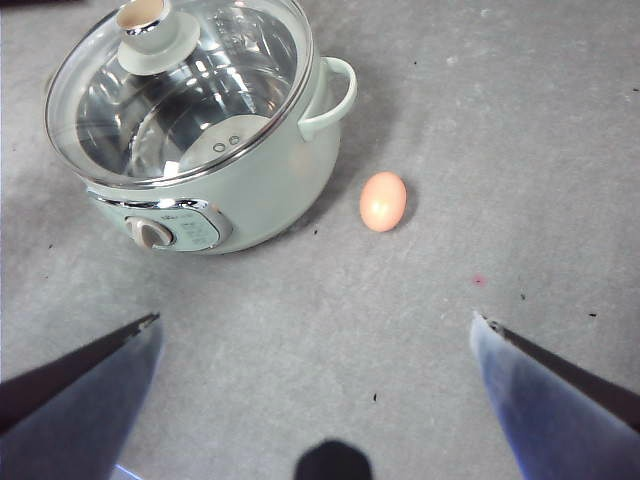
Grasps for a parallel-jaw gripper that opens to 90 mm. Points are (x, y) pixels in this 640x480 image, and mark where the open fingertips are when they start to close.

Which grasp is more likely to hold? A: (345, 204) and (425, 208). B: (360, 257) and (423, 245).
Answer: A

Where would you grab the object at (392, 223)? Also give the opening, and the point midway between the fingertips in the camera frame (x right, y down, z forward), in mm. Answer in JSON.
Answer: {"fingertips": [[350, 210], [417, 206]], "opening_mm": 64, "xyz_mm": [53, -29, 428]}

